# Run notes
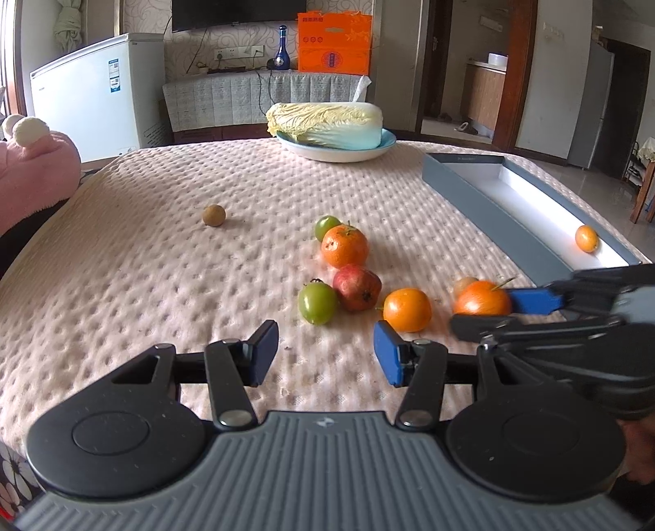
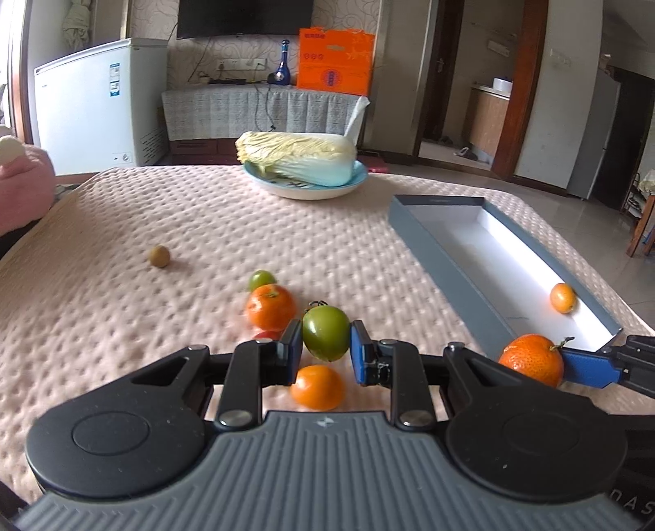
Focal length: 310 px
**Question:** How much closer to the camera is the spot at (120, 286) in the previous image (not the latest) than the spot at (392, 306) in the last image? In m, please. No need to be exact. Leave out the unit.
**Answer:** 0.06

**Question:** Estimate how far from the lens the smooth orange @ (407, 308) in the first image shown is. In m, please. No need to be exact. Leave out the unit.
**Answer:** 0.20

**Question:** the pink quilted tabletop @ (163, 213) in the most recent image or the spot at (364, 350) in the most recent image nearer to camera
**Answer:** spot at (364, 350) in the most recent image

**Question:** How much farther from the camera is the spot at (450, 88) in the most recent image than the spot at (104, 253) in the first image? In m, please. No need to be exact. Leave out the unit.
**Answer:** 2.64

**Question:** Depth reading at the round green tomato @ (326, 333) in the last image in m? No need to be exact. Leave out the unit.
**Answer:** 0.14

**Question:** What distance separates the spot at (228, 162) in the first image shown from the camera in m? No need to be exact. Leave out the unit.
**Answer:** 0.45

